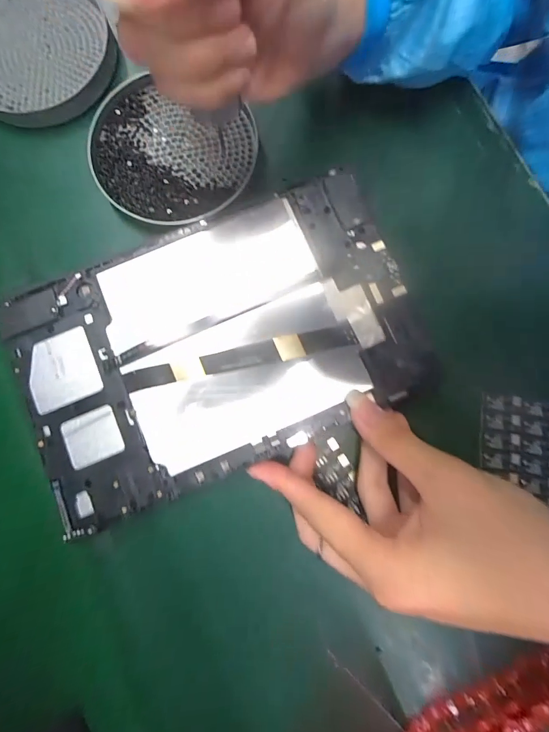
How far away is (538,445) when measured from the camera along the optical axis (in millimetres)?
260

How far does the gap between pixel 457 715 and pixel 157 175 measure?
15.44 inches

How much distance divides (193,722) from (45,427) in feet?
0.746

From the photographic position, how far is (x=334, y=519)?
20.7 centimetres

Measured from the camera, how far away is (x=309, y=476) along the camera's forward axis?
0.793 ft

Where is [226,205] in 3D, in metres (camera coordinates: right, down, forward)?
(-0.032, -0.109, 0.235)

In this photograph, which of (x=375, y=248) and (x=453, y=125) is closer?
(x=375, y=248)

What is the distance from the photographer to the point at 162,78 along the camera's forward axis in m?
0.143

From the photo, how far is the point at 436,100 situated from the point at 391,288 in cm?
15.4

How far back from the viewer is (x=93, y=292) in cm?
22.8

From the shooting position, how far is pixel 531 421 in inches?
10.22

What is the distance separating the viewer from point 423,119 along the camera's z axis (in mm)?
255

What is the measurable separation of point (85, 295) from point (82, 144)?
0.390 ft

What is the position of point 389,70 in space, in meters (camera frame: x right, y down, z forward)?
(0.073, -0.187, 0.211)

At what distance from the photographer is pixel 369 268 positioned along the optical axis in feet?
0.760

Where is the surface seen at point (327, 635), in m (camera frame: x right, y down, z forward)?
(0.044, 0.222, 0.353)

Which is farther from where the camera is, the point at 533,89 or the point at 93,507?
the point at 533,89

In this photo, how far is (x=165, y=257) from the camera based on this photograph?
23.5 cm

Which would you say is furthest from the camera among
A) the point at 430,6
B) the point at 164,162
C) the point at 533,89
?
the point at 533,89

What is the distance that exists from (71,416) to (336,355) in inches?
6.56

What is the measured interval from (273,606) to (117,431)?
240 mm

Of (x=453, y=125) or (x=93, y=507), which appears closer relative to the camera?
(x=93, y=507)

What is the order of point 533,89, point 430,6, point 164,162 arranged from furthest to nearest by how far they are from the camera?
point 533,89
point 164,162
point 430,6
